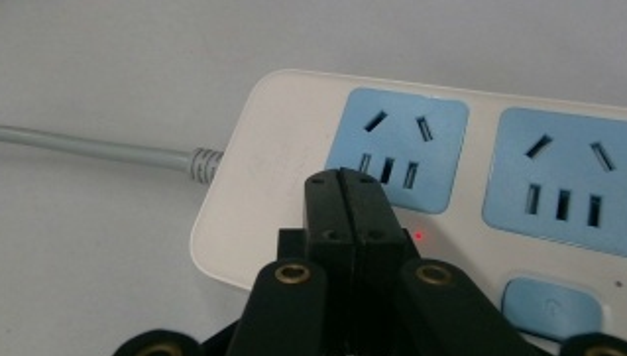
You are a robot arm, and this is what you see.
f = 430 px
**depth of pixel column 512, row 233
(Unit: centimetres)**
10.1 cm.

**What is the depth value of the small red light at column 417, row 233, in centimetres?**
10.6 cm.

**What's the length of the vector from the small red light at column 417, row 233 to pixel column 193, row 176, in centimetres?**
7.7 cm.

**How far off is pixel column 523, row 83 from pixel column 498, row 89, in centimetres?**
0.8 cm.

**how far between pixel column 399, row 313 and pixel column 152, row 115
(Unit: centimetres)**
14.8 cm.

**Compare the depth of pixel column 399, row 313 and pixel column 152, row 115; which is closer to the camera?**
Pixel column 399, row 313.

